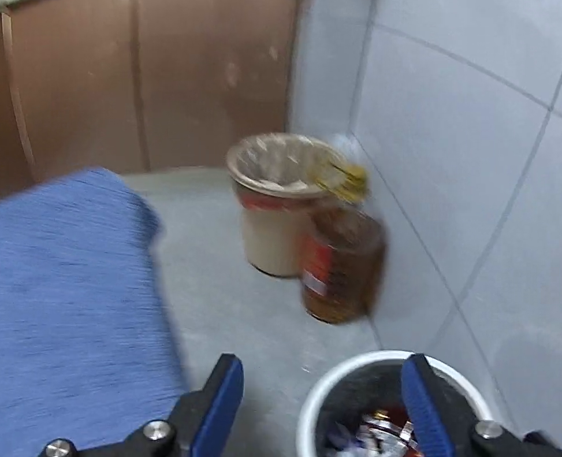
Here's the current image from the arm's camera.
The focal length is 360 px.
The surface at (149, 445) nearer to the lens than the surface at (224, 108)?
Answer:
yes
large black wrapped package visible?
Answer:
no
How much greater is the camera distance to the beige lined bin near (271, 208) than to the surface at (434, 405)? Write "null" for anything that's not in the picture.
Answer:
around 0.666 metres
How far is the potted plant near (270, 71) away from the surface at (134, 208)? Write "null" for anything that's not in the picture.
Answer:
null
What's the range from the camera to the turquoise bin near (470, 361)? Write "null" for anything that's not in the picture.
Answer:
null
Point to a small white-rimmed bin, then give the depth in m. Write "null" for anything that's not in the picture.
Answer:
(323, 387), 0.391 metres
